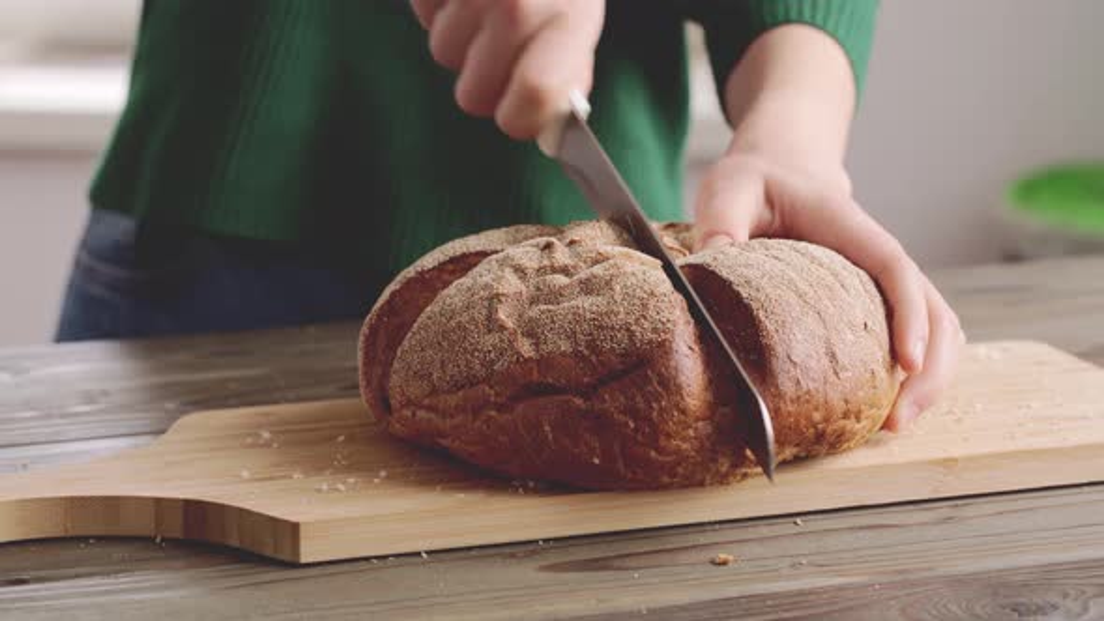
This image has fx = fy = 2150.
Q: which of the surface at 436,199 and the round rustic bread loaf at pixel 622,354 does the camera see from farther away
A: surface at 436,199
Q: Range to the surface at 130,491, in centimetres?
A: 97.0
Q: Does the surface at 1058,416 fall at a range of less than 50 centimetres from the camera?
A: No.
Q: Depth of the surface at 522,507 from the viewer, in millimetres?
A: 946
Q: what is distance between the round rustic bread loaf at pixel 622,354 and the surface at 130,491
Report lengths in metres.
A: 0.231
